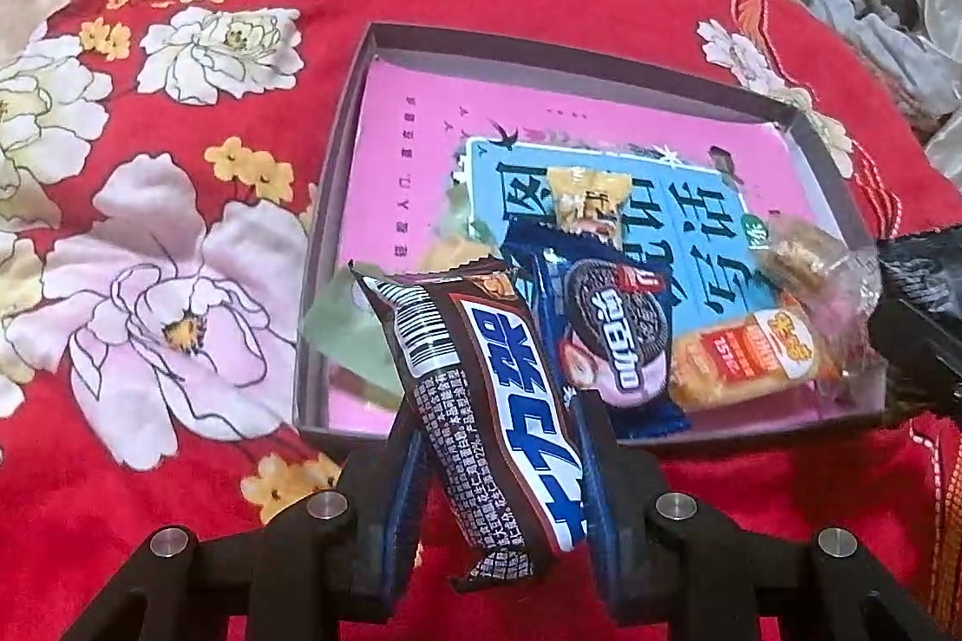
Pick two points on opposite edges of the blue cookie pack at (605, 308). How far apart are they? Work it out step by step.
Actual size ≈ 8.0 cm
Endpoints: (572, 232), (660, 436)
Size in the image = √((660 − 572)² + (436 − 232)²) = 222 px
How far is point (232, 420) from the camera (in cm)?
15.4
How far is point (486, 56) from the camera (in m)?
0.30
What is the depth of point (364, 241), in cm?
22.8
